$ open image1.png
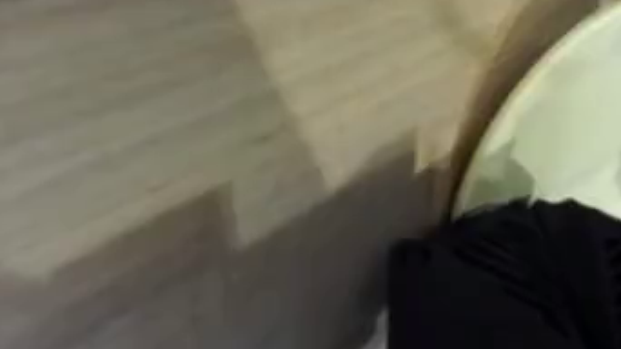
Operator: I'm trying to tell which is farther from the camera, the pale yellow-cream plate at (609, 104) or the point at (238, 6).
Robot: the pale yellow-cream plate at (609, 104)
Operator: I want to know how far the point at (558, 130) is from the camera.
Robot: 7.4in
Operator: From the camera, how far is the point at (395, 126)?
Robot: 5.6in
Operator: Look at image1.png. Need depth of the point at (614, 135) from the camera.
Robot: 7.9in
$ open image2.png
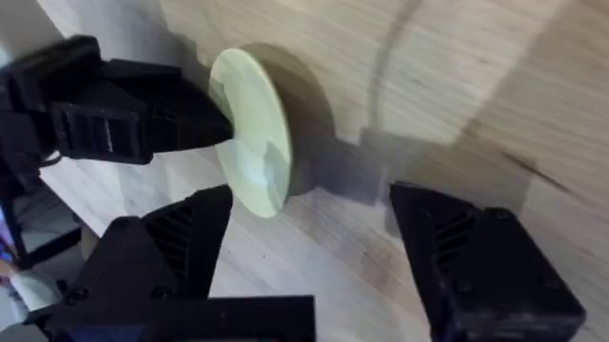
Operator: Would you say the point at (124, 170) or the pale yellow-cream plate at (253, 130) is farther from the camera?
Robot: the point at (124, 170)
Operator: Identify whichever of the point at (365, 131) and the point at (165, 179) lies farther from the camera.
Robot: the point at (165, 179)
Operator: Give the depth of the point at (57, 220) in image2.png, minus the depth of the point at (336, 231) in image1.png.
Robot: 94.5in
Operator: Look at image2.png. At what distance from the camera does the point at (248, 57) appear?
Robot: 8.0in
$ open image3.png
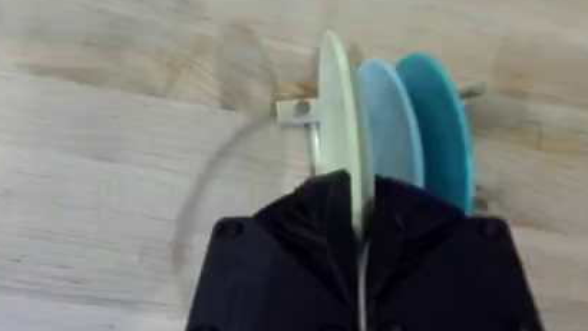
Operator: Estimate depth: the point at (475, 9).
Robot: 13.9in
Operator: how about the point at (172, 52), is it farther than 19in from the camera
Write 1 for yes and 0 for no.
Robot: 0
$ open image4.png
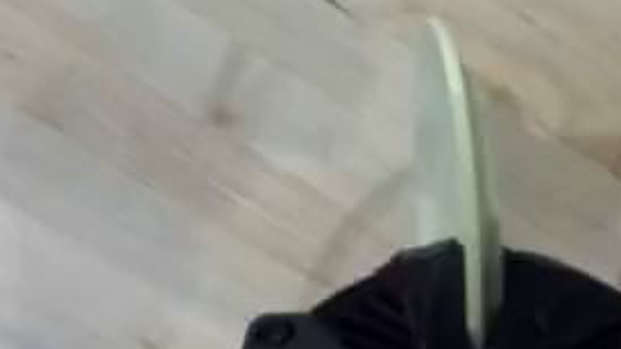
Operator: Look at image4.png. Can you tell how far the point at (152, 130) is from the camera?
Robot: 18.5in
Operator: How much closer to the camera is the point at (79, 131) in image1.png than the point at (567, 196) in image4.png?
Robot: 14.1in
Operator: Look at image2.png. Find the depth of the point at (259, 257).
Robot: 12.8in
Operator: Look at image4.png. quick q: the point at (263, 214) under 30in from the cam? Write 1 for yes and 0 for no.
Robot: 1
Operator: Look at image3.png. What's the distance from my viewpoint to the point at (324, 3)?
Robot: 13.8in
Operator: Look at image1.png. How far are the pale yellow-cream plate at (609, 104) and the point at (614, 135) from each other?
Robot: 0.5in
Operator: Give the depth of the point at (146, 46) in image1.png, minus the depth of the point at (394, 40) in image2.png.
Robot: -3.7in
